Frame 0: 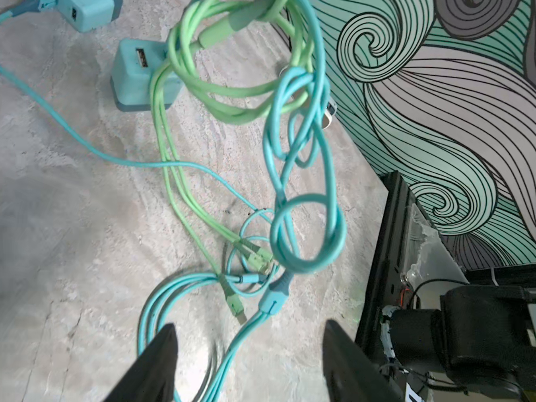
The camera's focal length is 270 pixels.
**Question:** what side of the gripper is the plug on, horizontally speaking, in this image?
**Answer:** left

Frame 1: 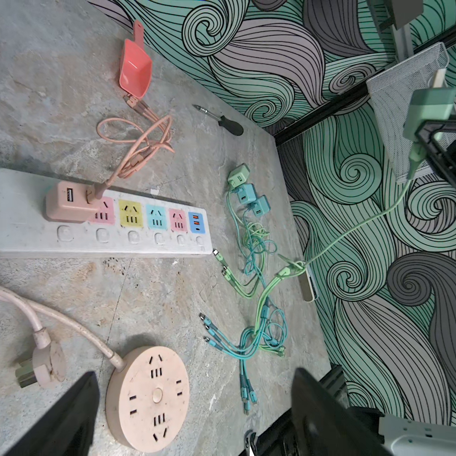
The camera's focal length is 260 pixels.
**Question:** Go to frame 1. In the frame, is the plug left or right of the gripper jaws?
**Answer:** left

